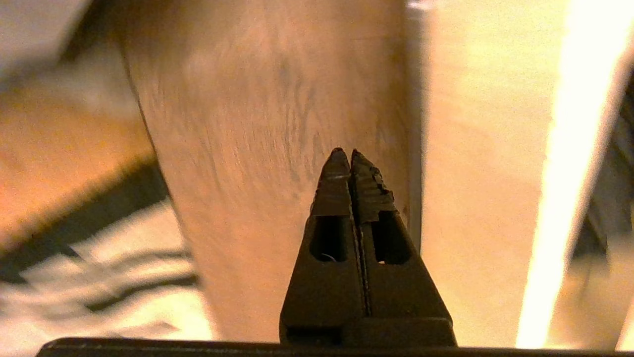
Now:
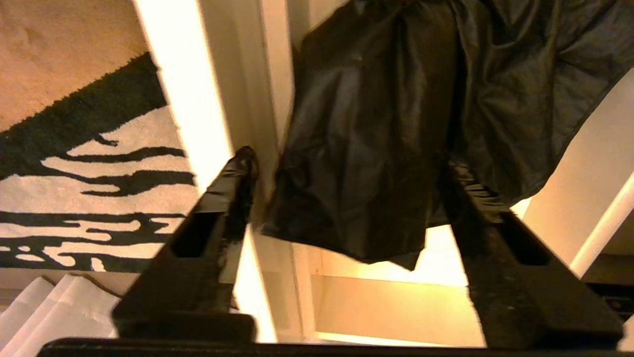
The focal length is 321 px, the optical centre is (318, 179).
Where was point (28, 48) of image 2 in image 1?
out of view
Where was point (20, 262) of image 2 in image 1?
out of view
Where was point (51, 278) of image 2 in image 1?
out of view
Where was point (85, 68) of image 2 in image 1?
[64, 180]
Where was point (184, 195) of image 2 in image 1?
[169, 296]
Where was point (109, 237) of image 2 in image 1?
out of view
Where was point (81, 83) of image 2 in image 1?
[56, 196]
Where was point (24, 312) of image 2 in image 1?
out of view
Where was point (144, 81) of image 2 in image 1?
[129, 183]
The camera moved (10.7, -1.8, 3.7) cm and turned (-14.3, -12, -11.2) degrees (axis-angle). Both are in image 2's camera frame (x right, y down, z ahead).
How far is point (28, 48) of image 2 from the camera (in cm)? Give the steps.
In image 1: out of view, so can't triangulate
Estimated depth ≈ 52.0 cm
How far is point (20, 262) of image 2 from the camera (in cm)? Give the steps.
In image 1: out of view, so can't triangulate
Estimated depth ≈ 92.0 cm
